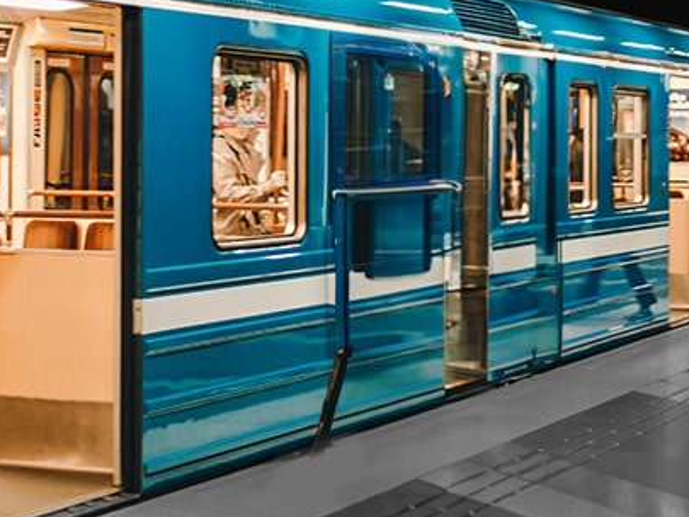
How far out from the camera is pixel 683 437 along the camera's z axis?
26.8 ft

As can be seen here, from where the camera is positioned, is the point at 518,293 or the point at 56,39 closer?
the point at 56,39

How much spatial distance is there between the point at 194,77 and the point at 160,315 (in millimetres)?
1098

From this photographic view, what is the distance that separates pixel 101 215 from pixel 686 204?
7.69 m

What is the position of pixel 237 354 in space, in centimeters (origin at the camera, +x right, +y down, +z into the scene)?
(-51, 46, 689)

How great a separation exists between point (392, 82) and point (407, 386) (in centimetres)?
179

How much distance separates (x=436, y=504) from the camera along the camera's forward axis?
261 inches

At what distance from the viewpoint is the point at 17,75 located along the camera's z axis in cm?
769

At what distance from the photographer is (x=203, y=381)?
6662 mm

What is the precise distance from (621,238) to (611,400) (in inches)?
92.7

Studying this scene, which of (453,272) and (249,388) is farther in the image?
(453,272)

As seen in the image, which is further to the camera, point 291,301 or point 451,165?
point 451,165

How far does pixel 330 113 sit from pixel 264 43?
0.68 meters

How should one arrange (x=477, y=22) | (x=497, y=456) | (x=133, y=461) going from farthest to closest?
1. (x=477, y=22)
2. (x=497, y=456)
3. (x=133, y=461)

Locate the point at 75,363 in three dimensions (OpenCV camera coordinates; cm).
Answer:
(-127, 50, 687)

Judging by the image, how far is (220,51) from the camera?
6.71 metres

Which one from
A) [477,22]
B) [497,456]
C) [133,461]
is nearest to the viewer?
[133,461]

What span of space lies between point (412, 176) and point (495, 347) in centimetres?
168

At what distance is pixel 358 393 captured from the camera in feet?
26.0

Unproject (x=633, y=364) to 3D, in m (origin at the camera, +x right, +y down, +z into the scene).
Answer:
(2.17, 0.80, 10.74)

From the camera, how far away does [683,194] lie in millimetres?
13876

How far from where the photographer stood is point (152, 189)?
20.8 feet

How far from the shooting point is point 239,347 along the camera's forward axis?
6.90 m
